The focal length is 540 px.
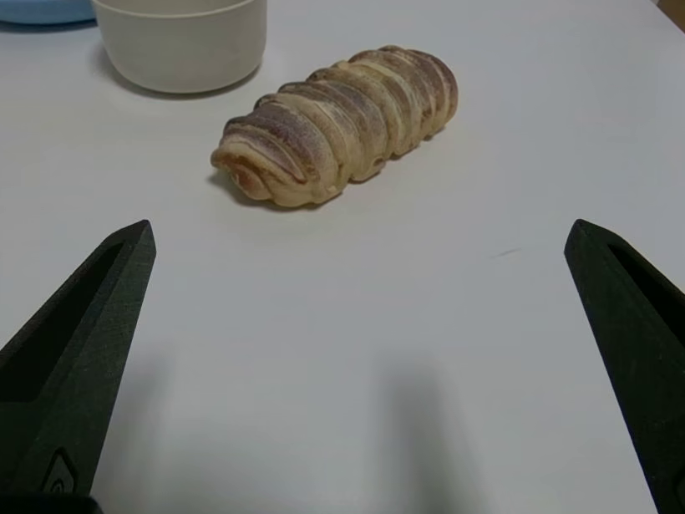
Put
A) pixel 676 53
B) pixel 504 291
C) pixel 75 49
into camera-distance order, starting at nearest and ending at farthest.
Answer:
1. pixel 504 291
2. pixel 75 49
3. pixel 676 53

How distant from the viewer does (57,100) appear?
0.340 m

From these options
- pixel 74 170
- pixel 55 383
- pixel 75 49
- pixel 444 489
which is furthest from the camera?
pixel 75 49

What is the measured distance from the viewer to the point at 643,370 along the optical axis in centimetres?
9.1

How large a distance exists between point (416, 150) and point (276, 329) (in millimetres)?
154

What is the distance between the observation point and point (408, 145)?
0.304 m

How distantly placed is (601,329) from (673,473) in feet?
0.099

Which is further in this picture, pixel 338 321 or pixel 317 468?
pixel 338 321

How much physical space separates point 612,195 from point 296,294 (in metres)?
0.186

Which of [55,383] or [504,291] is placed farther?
[504,291]

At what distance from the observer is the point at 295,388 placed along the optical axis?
0.204 m

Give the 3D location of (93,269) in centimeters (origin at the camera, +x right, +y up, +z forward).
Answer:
(-4.6, -0.2, 9.8)

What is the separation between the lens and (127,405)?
0.194m

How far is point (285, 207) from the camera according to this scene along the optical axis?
27.8 cm

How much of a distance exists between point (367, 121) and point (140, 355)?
0.155 metres

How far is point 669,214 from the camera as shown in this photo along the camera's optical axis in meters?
0.295

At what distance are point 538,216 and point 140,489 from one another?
0.223 meters

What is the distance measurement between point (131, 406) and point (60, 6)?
0.340 m

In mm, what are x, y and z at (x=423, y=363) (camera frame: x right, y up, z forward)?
(32, -42, 217)

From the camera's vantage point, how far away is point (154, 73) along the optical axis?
0.330 metres

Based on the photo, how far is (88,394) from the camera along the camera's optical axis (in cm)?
8.3

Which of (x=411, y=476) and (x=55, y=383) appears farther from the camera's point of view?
(x=411, y=476)

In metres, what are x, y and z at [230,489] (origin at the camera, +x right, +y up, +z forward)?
(-0.037, -0.076, 0.175)
